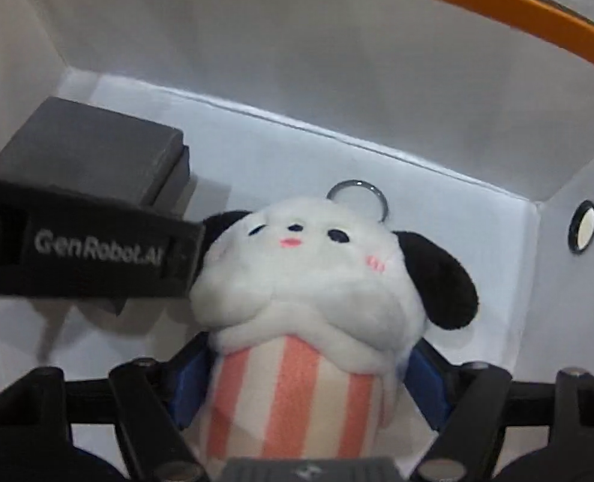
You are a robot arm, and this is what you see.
Looking at the spot at pixel (396, 80) and the spot at pixel (513, 338), what sits nearer the lens is the spot at pixel (396, 80).
Looking at the spot at pixel (486, 370) and the spot at pixel (312, 64), the one further back is the spot at pixel (312, 64).
The spot at pixel (587, 110) lies at a distance from the spot at pixel (513, 338) of about 11.2 cm.
